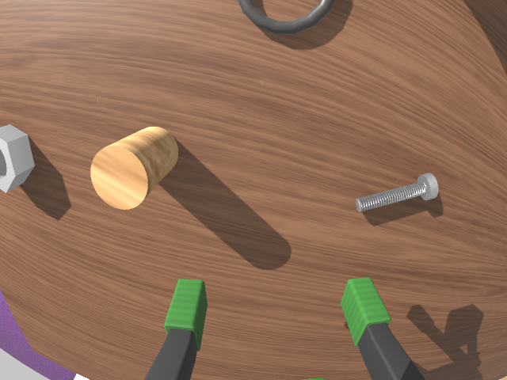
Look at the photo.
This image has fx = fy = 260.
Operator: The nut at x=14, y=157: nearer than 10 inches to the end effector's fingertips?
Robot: yes
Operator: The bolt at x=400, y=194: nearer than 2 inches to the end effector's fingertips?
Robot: no
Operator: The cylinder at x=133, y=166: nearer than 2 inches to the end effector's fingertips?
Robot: no
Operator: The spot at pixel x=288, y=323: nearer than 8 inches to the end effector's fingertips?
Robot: yes
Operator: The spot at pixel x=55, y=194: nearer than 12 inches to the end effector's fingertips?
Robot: yes
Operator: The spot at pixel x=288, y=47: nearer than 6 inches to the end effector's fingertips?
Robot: yes
